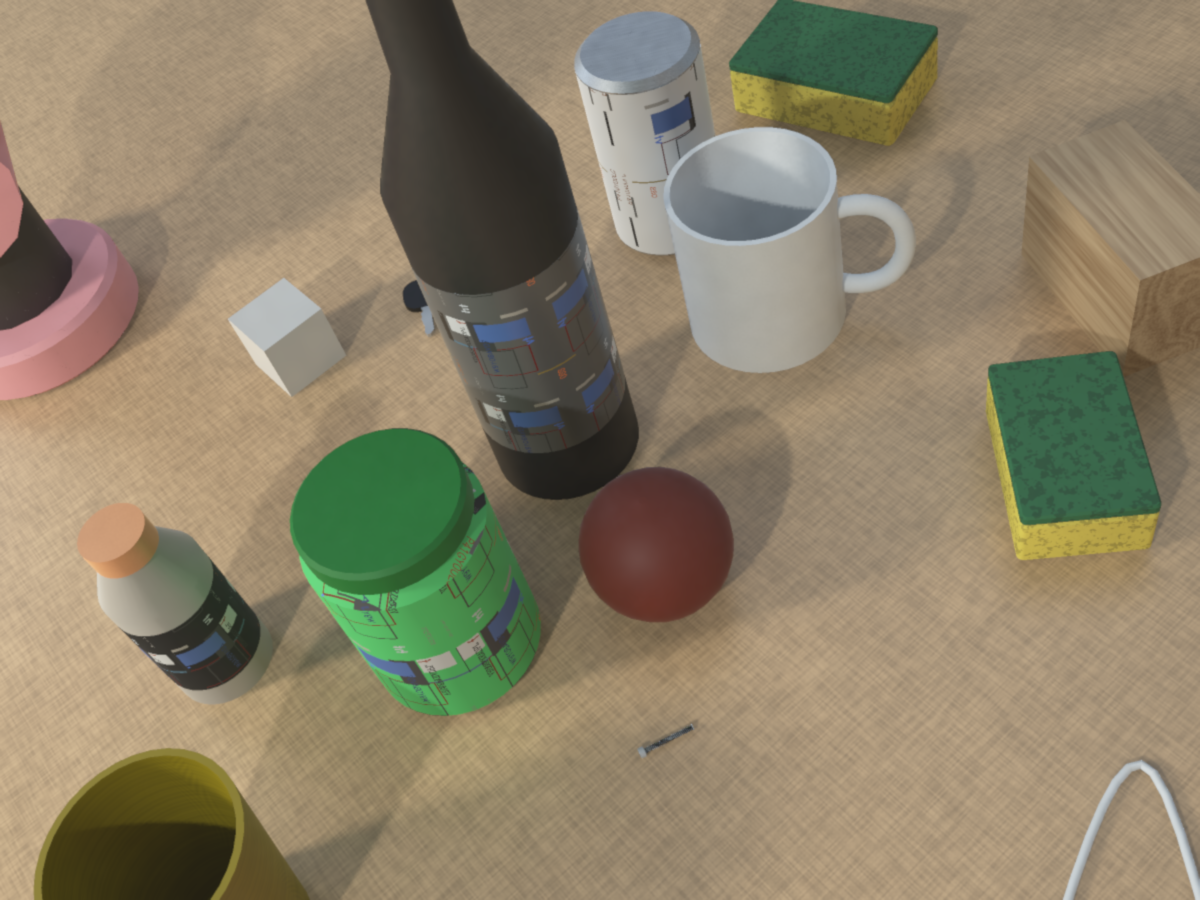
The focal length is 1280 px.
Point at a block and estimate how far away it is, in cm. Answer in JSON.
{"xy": [287, 336], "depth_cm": 70.3}
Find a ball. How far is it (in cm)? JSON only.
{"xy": [656, 544], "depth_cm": 54.2}
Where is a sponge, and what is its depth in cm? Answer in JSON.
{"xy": [835, 70], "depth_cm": 74.7}
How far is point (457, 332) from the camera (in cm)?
55.7
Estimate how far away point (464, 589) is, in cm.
51.7
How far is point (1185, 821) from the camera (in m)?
0.49
